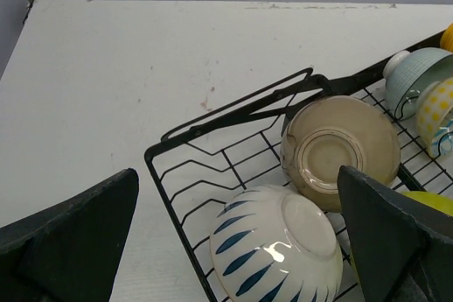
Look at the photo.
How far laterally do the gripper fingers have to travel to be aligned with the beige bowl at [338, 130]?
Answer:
right by 3.0 inches
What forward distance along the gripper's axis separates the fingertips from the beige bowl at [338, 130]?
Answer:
roughly 4.1 inches
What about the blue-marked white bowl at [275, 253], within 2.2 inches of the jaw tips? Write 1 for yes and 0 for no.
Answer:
0
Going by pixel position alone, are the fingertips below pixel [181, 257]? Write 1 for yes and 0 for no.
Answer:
0
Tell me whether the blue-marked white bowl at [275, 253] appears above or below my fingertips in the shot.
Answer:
below
